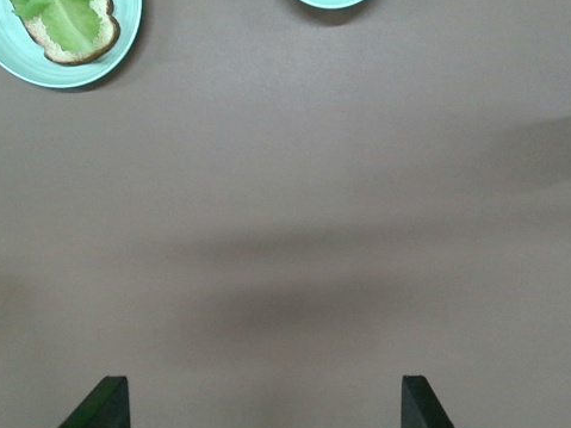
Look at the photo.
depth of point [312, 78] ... 0.544 metres
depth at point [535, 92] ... 0.538 metres
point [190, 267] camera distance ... 0.593 metres
